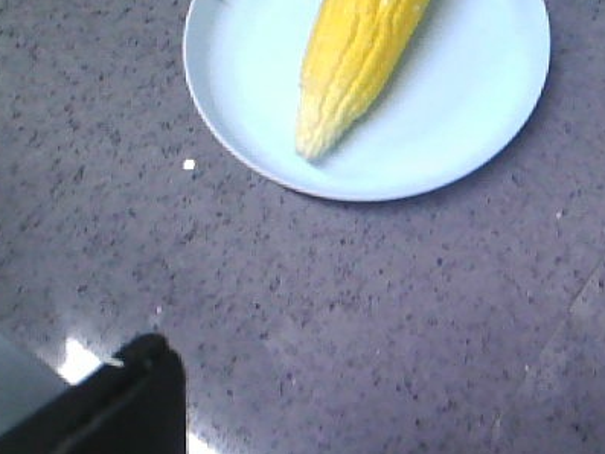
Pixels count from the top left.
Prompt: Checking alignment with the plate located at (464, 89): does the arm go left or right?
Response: right

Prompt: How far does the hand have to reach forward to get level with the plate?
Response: 280 mm

